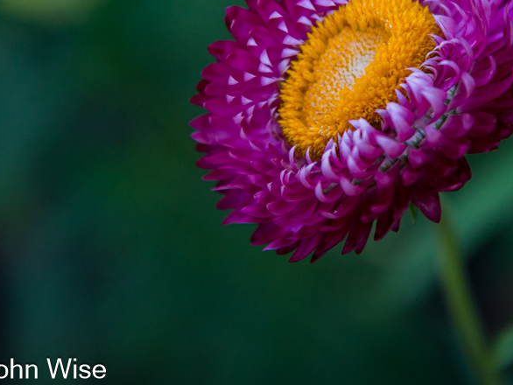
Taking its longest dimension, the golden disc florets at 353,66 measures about 27 mm.
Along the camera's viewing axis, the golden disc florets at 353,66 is 145 mm out.
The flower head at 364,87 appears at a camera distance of 140 mm.
